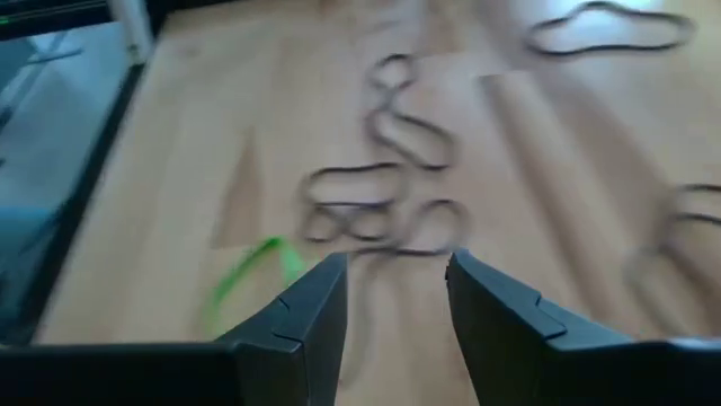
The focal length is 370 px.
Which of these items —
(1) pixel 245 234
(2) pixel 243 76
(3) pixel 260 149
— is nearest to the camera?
(1) pixel 245 234

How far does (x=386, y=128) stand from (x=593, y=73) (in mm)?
177

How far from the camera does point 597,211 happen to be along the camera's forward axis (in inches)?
8.91

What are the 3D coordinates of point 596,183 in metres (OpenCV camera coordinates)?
(0.150, -0.013, 0.238)

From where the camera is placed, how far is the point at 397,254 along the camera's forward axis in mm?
224

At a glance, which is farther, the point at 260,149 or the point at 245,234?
the point at 260,149

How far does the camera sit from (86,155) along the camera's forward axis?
30.6 cm

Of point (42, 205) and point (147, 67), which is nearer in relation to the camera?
point (42, 205)

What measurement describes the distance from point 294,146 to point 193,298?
0.13m

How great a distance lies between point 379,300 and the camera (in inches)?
8.20

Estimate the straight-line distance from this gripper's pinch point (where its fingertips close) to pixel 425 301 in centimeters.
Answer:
10.5

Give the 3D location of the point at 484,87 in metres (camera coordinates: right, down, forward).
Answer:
(0.098, -0.096, 0.303)

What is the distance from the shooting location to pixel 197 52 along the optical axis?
384 mm

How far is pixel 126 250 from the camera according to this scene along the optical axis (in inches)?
9.69

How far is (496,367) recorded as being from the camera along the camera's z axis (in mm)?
74

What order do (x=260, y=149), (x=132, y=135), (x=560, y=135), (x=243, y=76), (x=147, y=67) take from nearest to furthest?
(x=560, y=135) < (x=260, y=149) < (x=132, y=135) < (x=243, y=76) < (x=147, y=67)

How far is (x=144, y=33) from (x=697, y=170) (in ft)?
1.62

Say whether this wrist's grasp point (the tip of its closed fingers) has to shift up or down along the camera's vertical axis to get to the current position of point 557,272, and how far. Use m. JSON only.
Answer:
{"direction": "down", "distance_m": 0.021}

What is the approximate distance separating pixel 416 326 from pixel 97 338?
18.6 centimetres

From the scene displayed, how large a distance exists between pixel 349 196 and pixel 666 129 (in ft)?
0.75

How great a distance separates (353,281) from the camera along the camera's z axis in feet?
0.71

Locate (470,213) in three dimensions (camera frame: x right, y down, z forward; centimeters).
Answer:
(6.6, 0.7, 23.5)

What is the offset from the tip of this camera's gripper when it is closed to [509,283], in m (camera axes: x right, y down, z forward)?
(0.021, 0.000, -0.028)

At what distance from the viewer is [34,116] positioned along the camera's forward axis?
0.35m

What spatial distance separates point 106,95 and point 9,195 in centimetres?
12.3

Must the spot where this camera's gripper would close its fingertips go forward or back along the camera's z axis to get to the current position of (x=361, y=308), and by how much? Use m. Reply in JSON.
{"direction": "forward", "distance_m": 0.097}

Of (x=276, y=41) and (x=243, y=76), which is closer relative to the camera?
(x=243, y=76)
